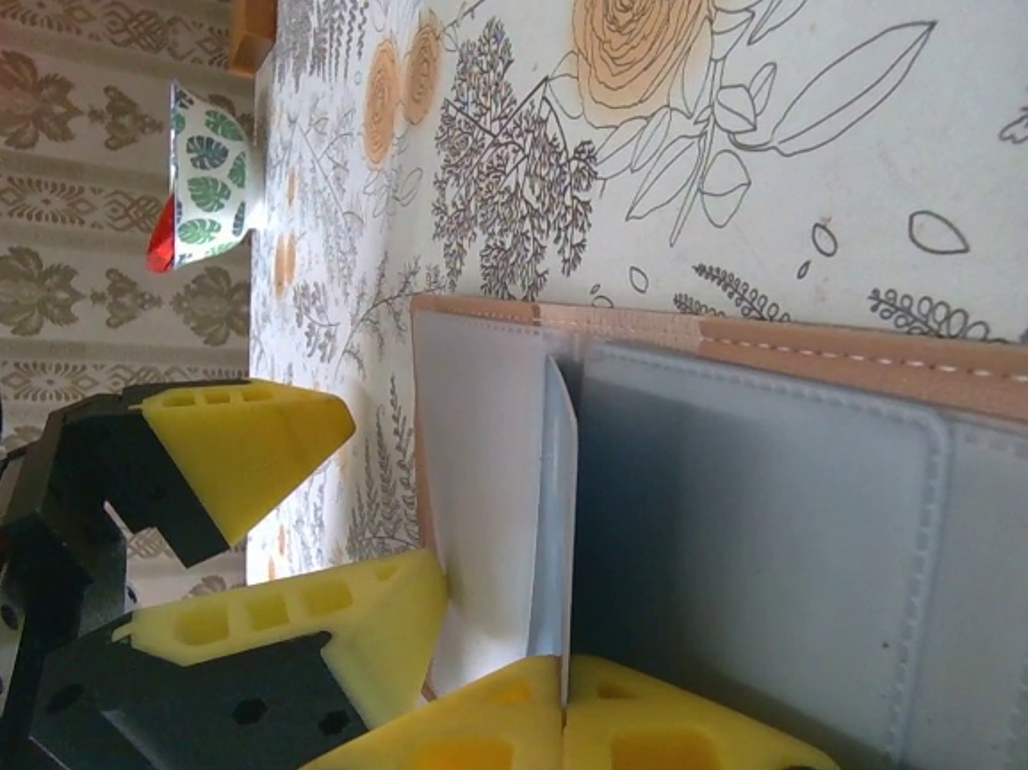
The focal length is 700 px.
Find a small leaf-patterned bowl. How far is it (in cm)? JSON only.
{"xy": [214, 159], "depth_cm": 43.7}
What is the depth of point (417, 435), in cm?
19.5
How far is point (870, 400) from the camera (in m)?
0.070
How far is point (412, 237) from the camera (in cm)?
20.3
